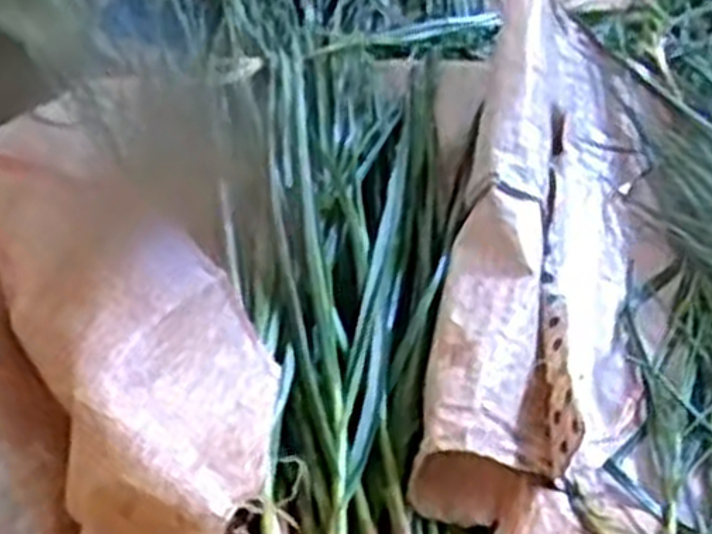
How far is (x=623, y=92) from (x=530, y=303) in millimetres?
354

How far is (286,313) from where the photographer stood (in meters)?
0.829

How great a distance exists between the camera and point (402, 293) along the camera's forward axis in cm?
87.5

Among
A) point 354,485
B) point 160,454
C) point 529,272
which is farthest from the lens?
point 529,272

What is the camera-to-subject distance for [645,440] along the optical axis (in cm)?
80.9

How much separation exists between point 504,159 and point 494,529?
0.306 meters

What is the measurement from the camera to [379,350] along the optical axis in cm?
83.3

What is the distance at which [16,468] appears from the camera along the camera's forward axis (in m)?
0.723

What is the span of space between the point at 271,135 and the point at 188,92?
9.2 centimetres

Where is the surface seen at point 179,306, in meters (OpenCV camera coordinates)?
(-0.112, 0.027, 0.742)

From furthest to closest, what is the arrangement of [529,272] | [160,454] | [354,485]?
1. [529,272]
2. [354,485]
3. [160,454]

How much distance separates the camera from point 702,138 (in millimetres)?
1031

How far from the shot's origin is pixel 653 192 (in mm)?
1008

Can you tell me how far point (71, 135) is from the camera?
924 mm

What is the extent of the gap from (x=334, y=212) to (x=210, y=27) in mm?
255

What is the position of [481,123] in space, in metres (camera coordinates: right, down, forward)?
(0.109, -0.122, 0.957)

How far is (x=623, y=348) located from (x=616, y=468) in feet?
0.421

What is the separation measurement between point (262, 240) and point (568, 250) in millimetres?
252

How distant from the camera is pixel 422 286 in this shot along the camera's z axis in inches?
34.49

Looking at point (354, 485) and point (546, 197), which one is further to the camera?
point (546, 197)

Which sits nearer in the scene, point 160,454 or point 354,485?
point 160,454

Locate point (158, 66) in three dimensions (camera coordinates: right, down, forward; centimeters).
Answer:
(-16.8, -17.2, 103.5)
